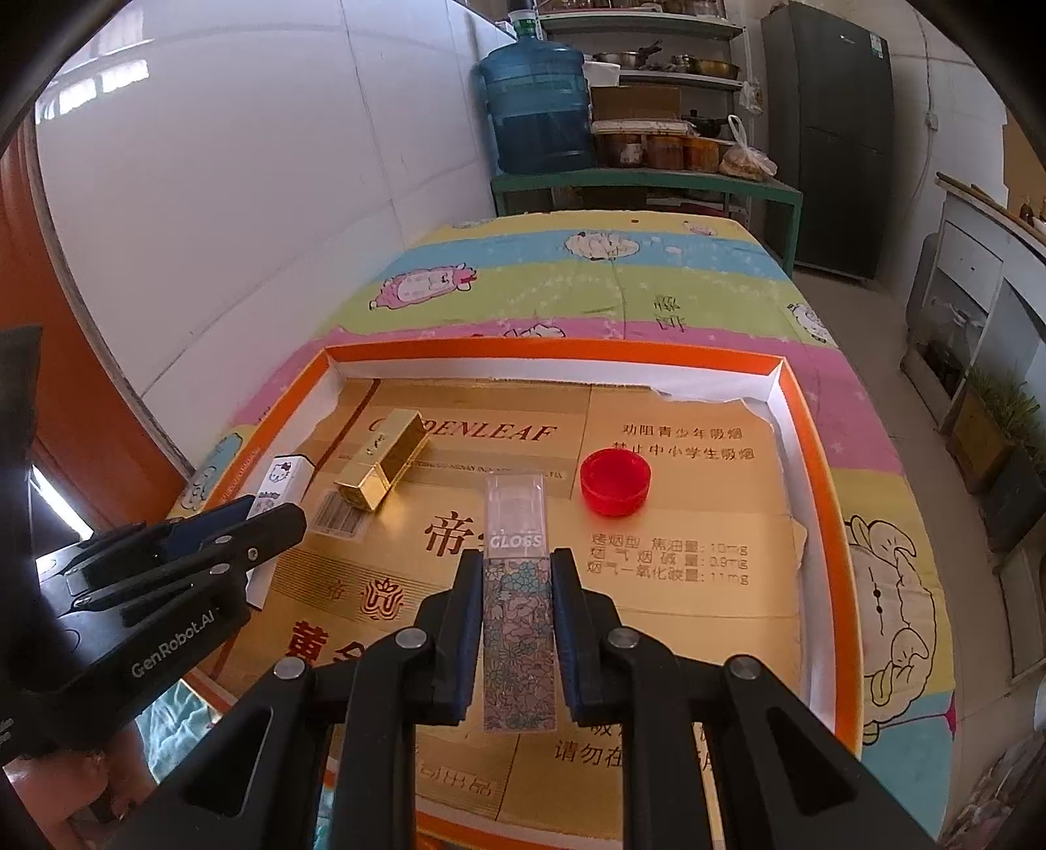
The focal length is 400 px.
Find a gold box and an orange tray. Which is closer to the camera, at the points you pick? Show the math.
Gold box: pixel (386, 467), depth ≈ 19.2 cm
Orange tray: pixel (810, 471), depth ≈ 14.4 cm
Comparison: 14.4 < 19.2
Closer: orange tray
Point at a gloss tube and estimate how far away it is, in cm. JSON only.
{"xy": [516, 588], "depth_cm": 11.2}
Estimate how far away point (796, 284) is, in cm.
137.7
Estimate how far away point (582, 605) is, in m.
0.092
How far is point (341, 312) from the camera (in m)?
0.387
